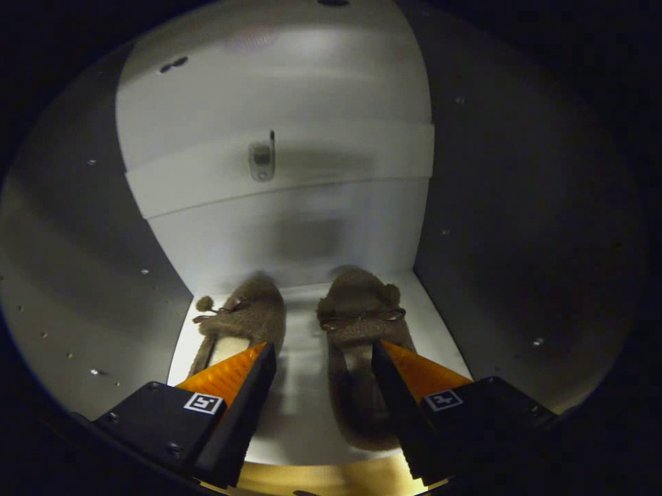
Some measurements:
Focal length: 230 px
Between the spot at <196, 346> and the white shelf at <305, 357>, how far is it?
approx. 14.7 centimetres

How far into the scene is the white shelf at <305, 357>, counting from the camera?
approx. 21.6 centimetres

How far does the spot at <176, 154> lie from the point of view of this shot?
approx. 17.5 centimetres

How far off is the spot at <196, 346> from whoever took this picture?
approx. 22.9 centimetres

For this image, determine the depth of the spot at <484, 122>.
approx. 11.4 centimetres

